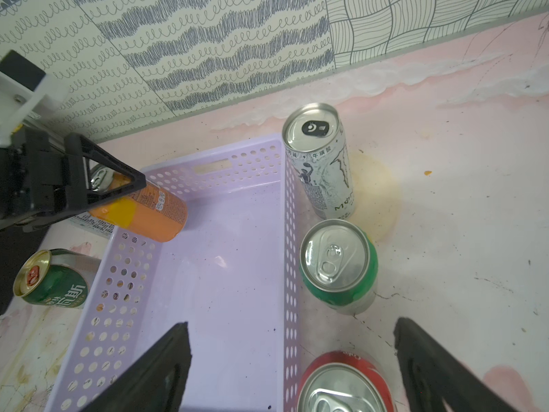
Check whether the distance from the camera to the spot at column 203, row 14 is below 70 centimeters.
Yep.
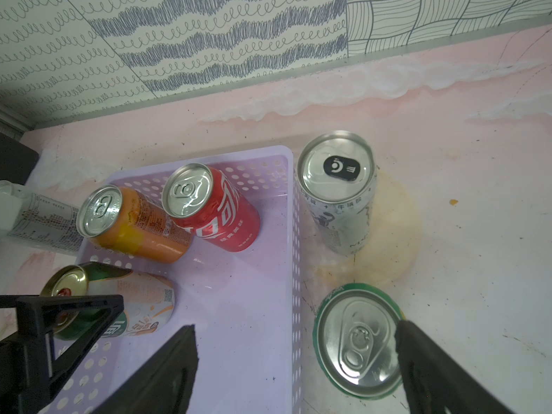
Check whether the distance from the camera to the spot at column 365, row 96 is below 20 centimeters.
Nope.
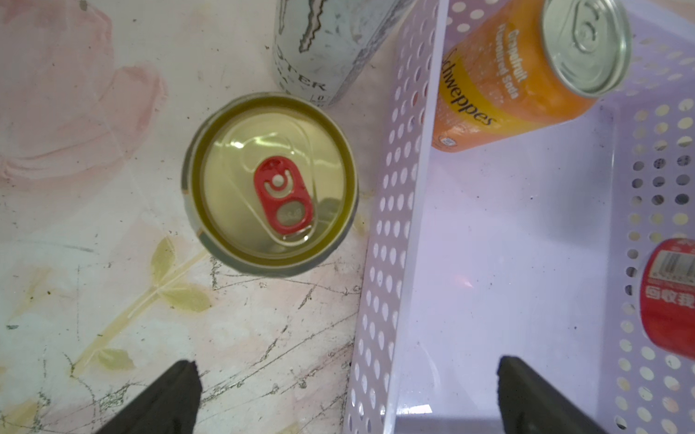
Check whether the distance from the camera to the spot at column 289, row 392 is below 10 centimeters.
Nope.
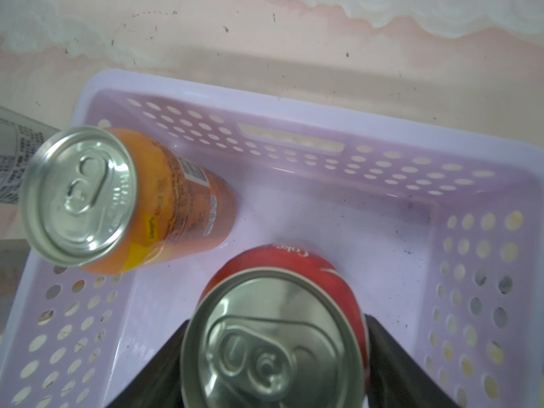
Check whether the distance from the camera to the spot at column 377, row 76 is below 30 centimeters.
Yep.
